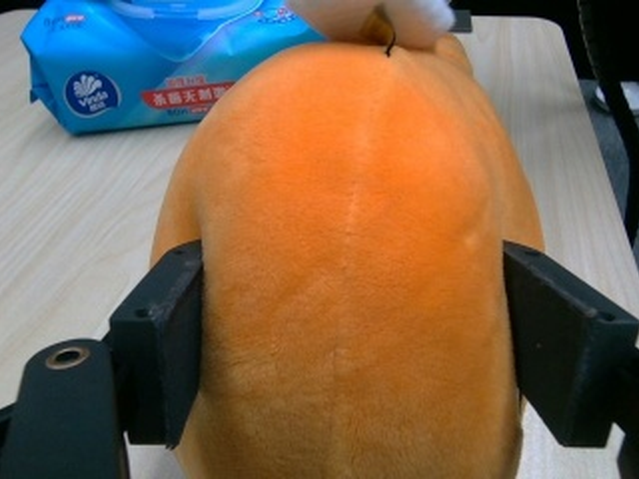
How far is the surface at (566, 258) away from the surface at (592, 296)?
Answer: about 144 mm
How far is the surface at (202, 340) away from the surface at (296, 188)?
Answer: about 33 mm
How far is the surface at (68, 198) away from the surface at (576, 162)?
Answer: about 295 mm
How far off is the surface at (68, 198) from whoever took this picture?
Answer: about 253 mm
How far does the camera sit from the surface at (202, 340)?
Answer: about 81 mm
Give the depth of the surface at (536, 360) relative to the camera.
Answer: about 80 mm
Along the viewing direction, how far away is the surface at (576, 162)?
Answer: about 247 mm
